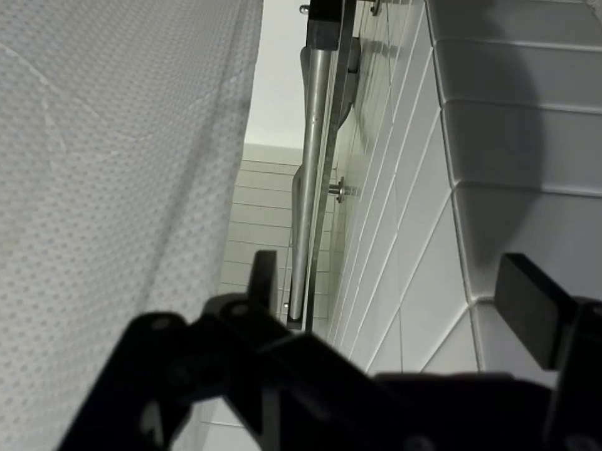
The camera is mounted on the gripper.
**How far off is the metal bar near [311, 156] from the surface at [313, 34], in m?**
0.189 meters

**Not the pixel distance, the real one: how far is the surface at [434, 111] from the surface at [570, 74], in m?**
0.103 meters

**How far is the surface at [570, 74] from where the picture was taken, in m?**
0.330 meters

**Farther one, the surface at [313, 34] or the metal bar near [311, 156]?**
The metal bar near [311, 156]

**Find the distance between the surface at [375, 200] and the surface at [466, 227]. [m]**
0.355 meters

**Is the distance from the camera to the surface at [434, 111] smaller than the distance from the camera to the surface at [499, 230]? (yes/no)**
No

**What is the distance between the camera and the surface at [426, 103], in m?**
0.357 meters

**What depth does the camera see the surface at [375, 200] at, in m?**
0.596 meters

